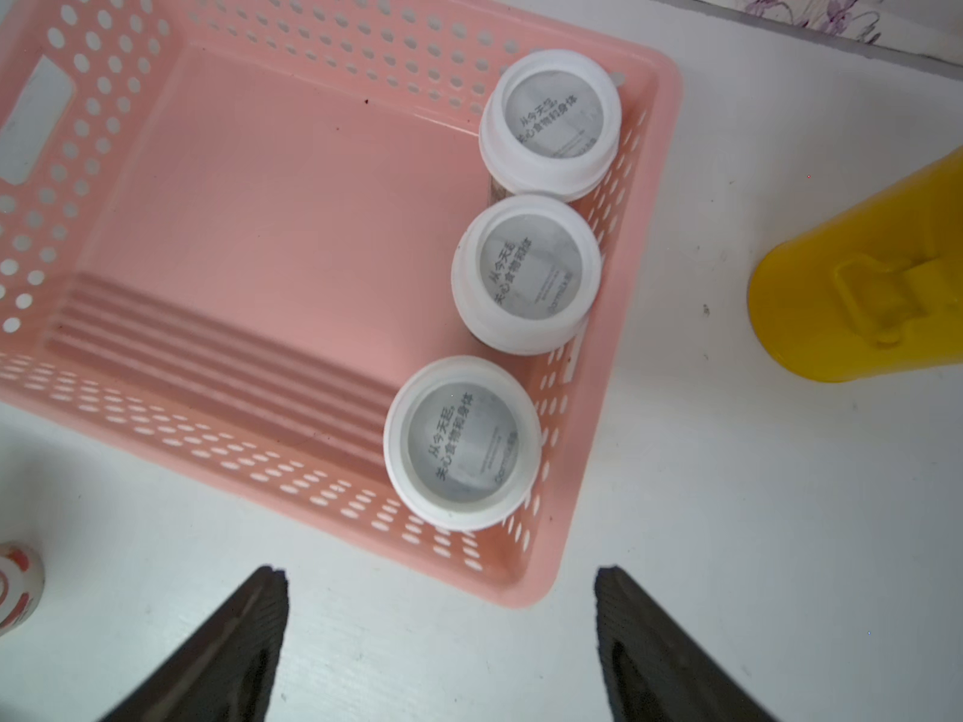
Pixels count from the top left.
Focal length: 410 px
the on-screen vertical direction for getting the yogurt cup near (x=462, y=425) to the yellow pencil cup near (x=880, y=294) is up
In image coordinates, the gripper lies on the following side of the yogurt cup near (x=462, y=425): left.
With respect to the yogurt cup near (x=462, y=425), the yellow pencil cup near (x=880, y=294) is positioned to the right in the frame.
